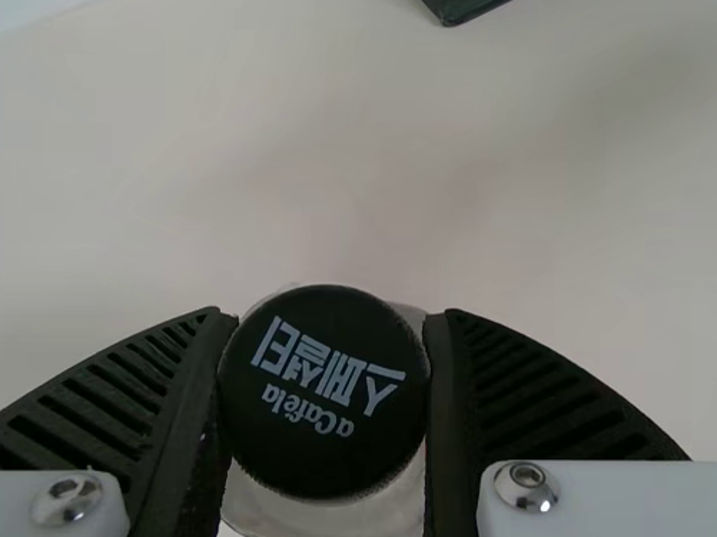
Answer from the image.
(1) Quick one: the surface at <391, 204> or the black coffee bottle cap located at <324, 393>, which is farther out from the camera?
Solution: the surface at <391, 204>
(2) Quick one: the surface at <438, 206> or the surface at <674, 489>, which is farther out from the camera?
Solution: the surface at <438, 206>
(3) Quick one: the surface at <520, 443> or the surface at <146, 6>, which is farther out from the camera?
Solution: the surface at <146, 6>
